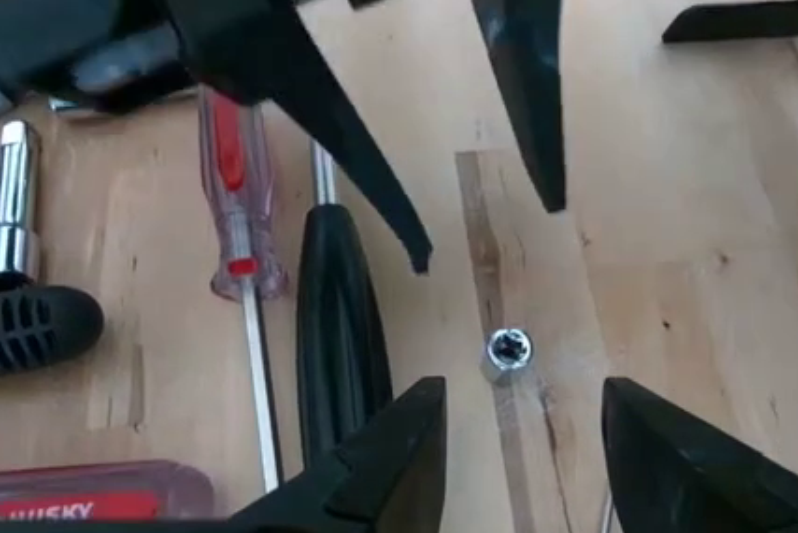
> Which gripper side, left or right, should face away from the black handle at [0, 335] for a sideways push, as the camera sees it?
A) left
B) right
B) right
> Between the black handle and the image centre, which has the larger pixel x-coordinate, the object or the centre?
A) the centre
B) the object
A) the centre
